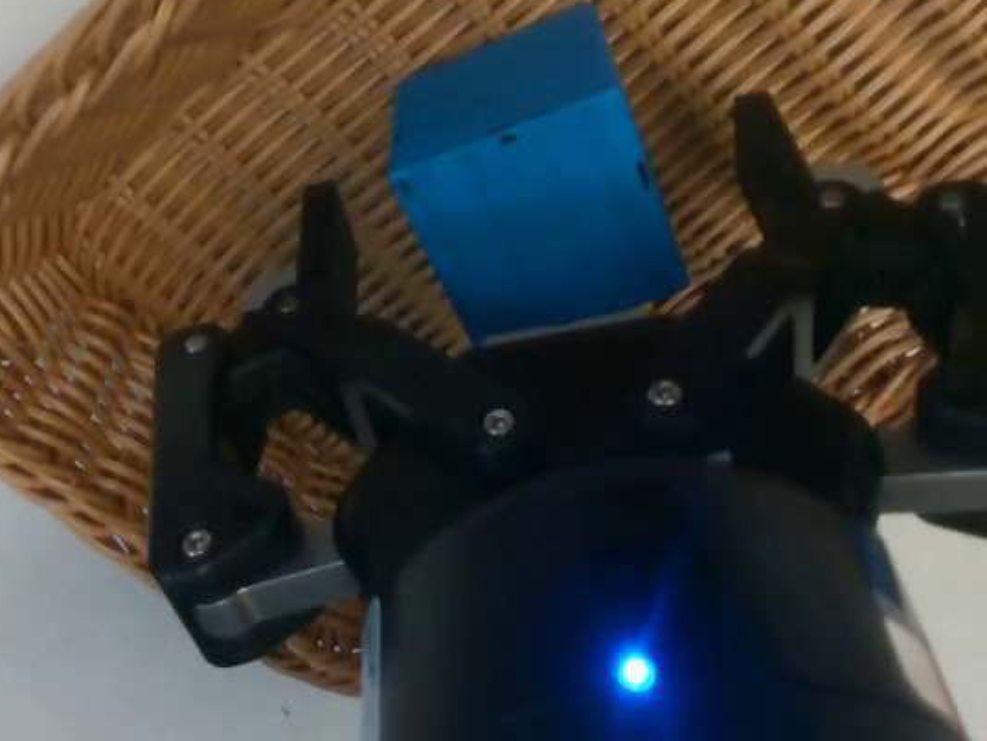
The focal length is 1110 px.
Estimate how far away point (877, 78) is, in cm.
26.0
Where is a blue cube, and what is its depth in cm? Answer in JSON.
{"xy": [533, 182], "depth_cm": 22.3}
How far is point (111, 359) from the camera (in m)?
0.302
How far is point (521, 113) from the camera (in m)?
0.220
